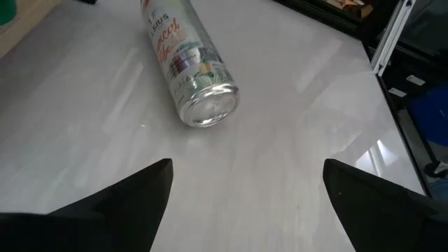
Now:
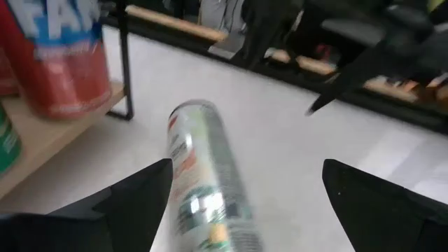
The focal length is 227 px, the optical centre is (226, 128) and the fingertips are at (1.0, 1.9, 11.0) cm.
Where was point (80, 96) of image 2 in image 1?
out of view
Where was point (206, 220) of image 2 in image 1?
[197, 61]
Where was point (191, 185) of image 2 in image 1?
[179, 42]
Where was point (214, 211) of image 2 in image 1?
[202, 56]
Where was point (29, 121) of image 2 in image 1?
out of view
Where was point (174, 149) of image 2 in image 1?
[156, 20]
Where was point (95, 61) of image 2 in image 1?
out of view
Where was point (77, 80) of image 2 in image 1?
out of view
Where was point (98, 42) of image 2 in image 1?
out of view
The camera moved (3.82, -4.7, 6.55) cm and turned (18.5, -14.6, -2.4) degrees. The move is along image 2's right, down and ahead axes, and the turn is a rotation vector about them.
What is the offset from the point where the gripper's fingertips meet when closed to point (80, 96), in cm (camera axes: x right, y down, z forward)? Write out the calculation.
Match in image 1: out of view, so can't triangulate
Estimated depth: about 17.6 cm
Right of the camera = (x - centre x) * depth / focal length = (80 - 226) * 17.6 / 227 = -11.3 cm
Down from the camera = (y - centre y) * depth / focal length = (96 - 128) * 17.6 / 227 = -2.5 cm
From the fingertips = (right, down, depth) - fingertips = (-11.3, -2.5, 17.6) - (1.0, 1.9, 11.0) = (-12.3, -4.4, 6.6) cm
Between the fingers? no
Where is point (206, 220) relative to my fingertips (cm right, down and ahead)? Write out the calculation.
Match in image 1: (197, 61)
Lens distortion: small
Corrected for the turn = (197, 61) rotated by (-18.5, 14.6, 2.4) degrees = (257, 137)
Parallax in y = 137 - 220 = -83 px
Pixels from centre = 137 - 128 = 9 px
Depth = (focal length * move down - pixels from centre * move ahead) / parallax = (227 * (-4.7) - 9 * 6.55) / (-83) = (-1066.9 - 58.95) / (-83) = -1125.85 / (-83) = 13.6 cm
Right of the camera = (x - centre x) * depth / focal length = (206 - 226) * 13.6 / 227 = -1.2 cm
Down from the camera = (y - centre y) * depth / focal length = (220 - 128) * 13.6 / 227 = 5.5 cm
From the fingertips = (right, down, depth) - fingertips = (-1.2, 5.5, 13.6) - (1.0, 1.9, 11.0) = (-2.2, 3.6, 2.6) cm
Between the fingers? no
